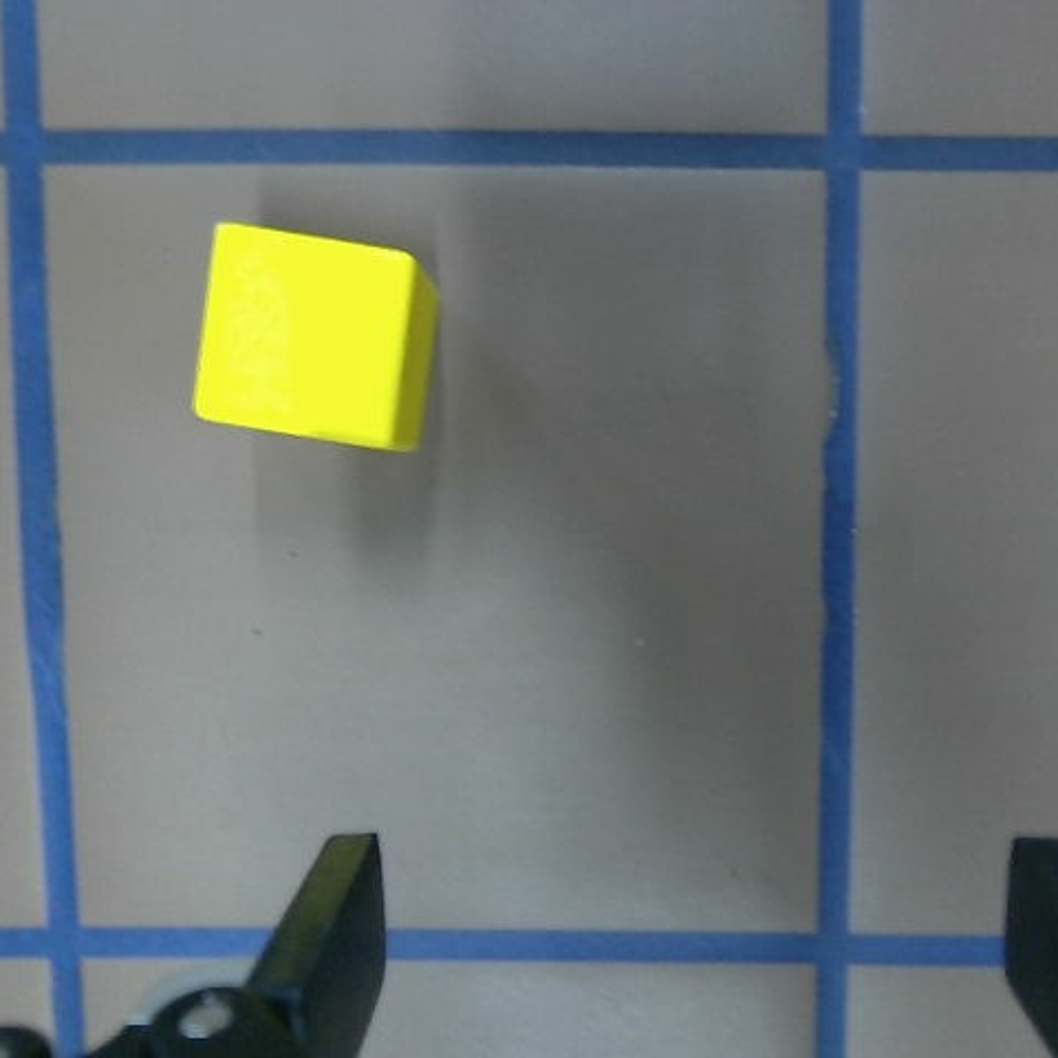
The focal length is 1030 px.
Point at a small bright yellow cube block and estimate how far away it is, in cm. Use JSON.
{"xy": [320, 325], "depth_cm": 25.5}
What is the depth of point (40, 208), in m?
0.30
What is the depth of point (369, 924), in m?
0.13
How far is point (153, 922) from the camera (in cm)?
32.3
